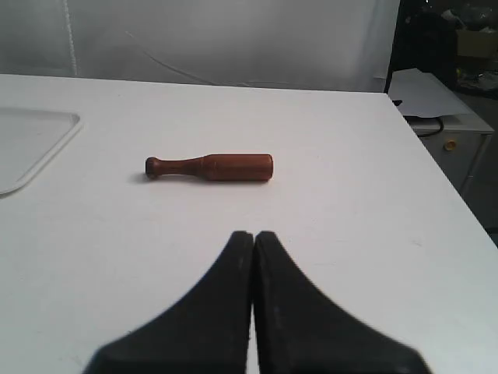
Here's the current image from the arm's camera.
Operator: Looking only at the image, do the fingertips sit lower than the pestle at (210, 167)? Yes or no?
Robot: yes
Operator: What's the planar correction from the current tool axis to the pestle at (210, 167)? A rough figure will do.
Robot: 4 cm to the left and 8 cm down
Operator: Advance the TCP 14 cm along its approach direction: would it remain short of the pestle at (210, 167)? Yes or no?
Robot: yes
